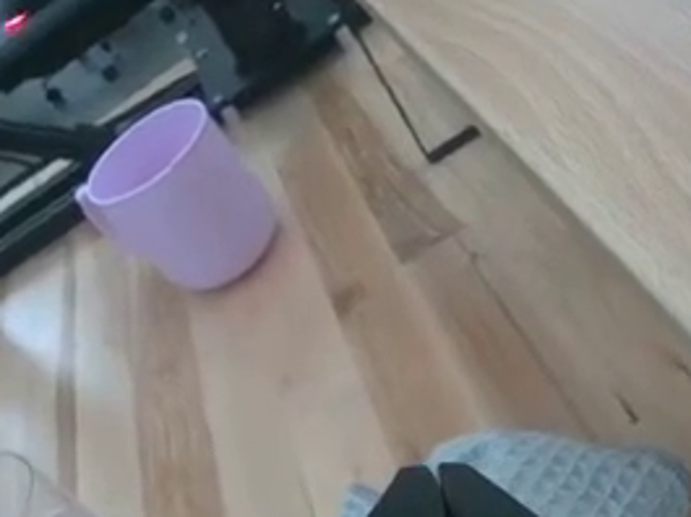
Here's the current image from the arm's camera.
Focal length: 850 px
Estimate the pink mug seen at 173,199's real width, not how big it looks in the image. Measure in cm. 8.7 cm.
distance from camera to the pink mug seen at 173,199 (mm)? 474 mm.
